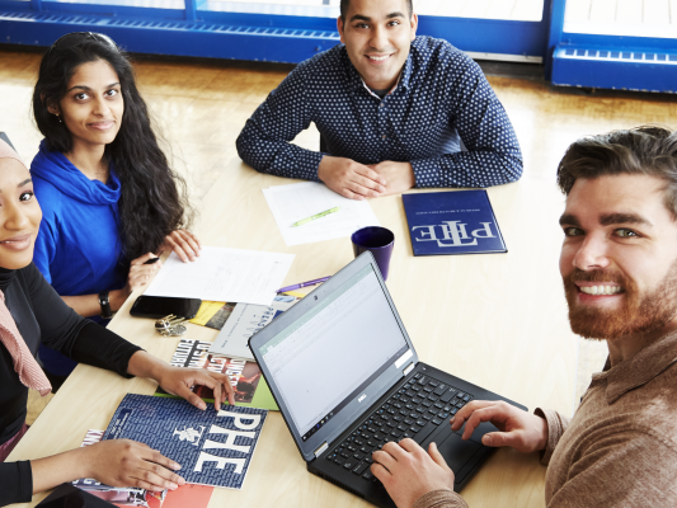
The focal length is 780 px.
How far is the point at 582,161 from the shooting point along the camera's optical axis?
1.26 m

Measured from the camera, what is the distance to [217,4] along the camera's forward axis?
499 centimetres

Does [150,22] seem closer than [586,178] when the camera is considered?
No

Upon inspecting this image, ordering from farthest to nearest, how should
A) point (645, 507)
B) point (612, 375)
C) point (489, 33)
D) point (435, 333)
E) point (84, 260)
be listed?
point (489, 33), point (84, 260), point (435, 333), point (612, 375), point (645, 507)

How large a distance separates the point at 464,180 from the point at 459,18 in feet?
9.18

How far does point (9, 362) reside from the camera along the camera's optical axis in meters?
1.44

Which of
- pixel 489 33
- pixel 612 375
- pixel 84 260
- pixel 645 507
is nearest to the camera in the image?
pixel 645 507

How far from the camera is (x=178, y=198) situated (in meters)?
2.26

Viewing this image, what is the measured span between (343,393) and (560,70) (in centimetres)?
356

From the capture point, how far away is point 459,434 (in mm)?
1381

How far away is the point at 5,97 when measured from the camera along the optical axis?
15.0 ft

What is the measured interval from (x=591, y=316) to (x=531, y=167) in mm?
2634

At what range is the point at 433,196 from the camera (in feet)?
6.97

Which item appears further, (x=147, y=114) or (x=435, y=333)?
(x=147, y=114)

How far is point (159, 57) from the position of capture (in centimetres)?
513

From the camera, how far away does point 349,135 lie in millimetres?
2407

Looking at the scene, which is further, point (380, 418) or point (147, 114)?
point (147, 114)

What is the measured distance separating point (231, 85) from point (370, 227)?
3251 mm

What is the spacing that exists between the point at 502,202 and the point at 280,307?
0.74m

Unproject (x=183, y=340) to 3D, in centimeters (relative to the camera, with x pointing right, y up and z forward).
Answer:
(-32, -18, 161)

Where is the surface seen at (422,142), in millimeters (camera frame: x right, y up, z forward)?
(250, 334, 2379)

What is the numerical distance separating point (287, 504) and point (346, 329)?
0.31 metres

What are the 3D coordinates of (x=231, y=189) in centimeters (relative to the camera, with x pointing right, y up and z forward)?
(-30, 18, 219)
